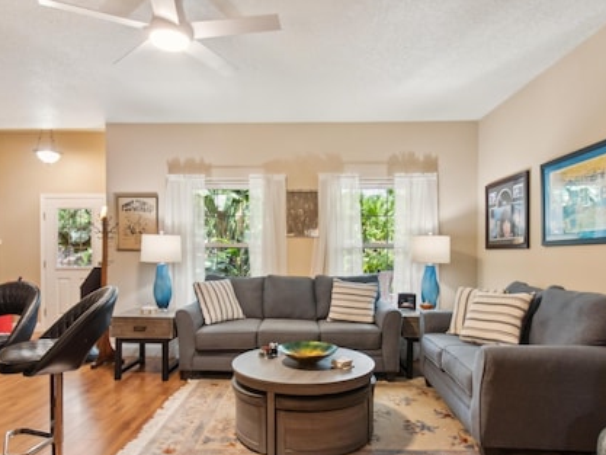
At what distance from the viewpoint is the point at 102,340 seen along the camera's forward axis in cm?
416

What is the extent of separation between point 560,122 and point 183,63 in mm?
2914

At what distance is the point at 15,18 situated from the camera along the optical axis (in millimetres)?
2597

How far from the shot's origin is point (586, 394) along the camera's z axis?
2148 millimetres

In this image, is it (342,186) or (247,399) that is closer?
(247,399)

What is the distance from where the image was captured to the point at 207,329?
3.67m

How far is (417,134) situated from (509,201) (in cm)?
130

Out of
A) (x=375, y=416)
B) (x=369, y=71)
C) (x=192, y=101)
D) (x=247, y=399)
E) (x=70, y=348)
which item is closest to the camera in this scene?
(x=70, y=348)

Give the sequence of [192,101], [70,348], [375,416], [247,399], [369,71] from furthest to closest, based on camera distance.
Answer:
[192,101], [369,71], [375,416], [247,399], [70,348]

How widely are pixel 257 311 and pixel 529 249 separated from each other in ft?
8.57

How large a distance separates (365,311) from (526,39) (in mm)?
2501

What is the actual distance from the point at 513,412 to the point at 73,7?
121 inches

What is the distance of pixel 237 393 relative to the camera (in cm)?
249

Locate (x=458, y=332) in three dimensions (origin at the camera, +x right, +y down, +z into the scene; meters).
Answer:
(1.26, 0.86, 3.32)

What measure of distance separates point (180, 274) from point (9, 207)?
3280 mm

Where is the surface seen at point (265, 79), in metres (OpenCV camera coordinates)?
(-0.32, -1.24, 3.54)

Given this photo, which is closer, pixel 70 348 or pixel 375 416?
pixel 70 348

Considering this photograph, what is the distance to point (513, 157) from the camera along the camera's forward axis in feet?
12.9

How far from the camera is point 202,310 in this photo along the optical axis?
3.87m

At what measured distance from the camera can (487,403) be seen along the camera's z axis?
86.8 inches

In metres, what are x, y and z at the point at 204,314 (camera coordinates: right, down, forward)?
(-0.95, 0.84, 3.86)

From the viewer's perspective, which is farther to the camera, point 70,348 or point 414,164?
point 414,164

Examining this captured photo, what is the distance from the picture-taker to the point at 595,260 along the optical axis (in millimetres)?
2813
